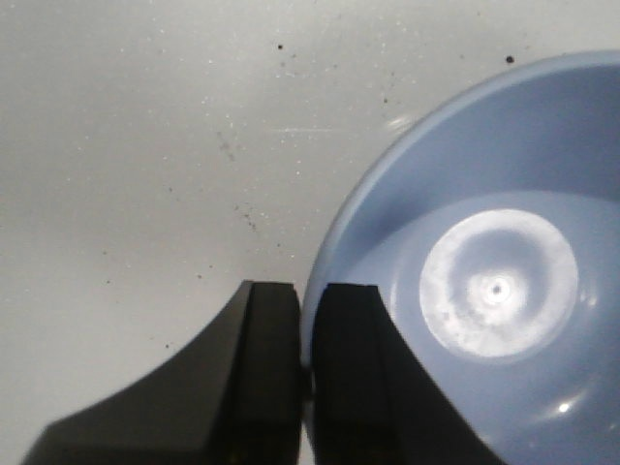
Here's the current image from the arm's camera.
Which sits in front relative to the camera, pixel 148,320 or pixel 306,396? Pixel 306,396.
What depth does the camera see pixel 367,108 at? Around 162 mm.
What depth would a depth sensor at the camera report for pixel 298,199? Around 166 mm.
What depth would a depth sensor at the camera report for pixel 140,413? Around 66 mm.
